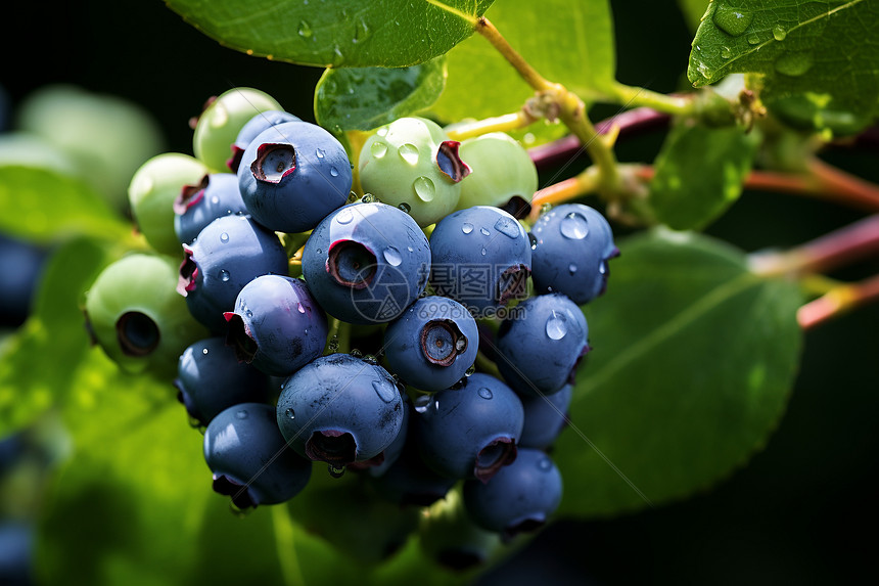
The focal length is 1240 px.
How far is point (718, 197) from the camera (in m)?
0.179
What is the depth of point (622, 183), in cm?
18.1
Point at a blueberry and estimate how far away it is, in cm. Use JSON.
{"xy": [366, 263], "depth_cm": 13.5}
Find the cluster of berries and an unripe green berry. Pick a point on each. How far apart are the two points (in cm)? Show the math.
Cluster of berries: pixel (364, 284), depth ~ 13.4 cm
Unripe green berry: pixel (141, 314), depth ~ 15.7 cm
Offset in the image plane ~ 3.0 cm
Depth offset = 15.7 - 13.4 = 2.3 cm
Straight-line distance = sqrt(offset in the image plane**2 + depth offset**2) = sqrt(3.0**2 + 2.3**2) = 3.8 cm
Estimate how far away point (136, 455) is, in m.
0.203
